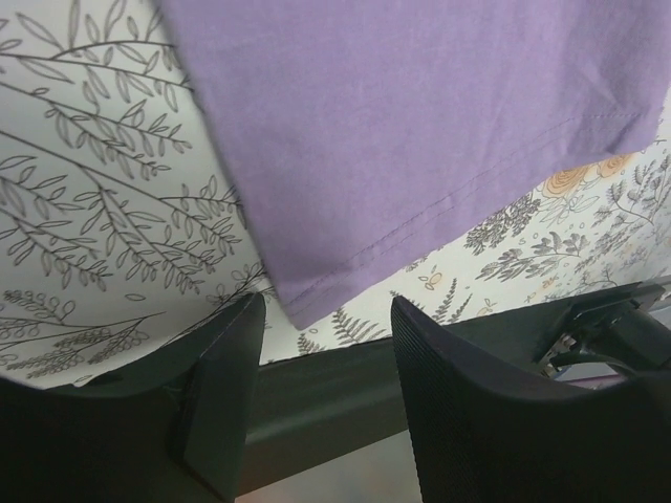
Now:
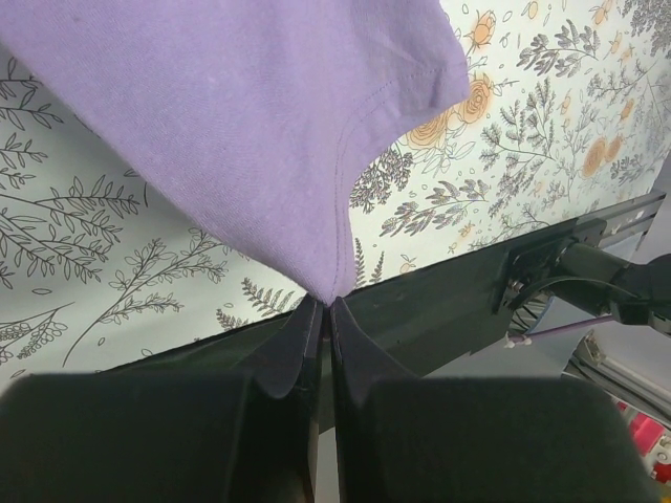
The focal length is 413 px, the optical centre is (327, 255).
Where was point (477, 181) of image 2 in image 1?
[581, 236]
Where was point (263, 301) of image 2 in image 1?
[347, 330]
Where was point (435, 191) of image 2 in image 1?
[542, 241]
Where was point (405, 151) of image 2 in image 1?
[536, 197]
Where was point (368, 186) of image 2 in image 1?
[488, 227]
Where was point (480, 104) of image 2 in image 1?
[622, 159]
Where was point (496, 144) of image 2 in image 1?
[615, 201]
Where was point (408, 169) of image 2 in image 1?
[530, 215]
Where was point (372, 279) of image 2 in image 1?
[450, 319]
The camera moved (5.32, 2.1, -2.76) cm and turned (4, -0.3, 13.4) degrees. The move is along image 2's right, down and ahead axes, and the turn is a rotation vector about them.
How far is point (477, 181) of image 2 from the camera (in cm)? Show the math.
Match in image 1: (581, 236)
Lens distortion: small
Without the rotation = (581, 236) rotated by (-4, 0.3, -13.4) degrees = (575, 206)
Disparity in x = 575 - 477 = 98 px
Pixels from centre = 575 - 327 = 248 px
Depth = (focal length · move right - pixels from centre · move ahead) / disparity = (413 · 5.32 - 248 · (-2.76)) / 98 = (2197.16 - (-684.48)) / 98 = 2881.64 / 98 = 29.4 cm
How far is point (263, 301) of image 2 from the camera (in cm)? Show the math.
Match in image 1: (347, 330)
Lens distortion: small
Without the rotation = (347, 330) rotated by (-4, 0.3, -13.4) degrees = (370, 353)
Disparity in x = 370 - 263 = 107 px
Pixels from centre = 370 - 327 = 43 px
Depth = (focal length · move right - pixels from centre · move ahead) / disparity = (413 · 5.32 - 43 · (-2.76)) / 107 = (2197.16 - (-118.68)) / 107 = 2315.84 / 107 = 21.6 cm
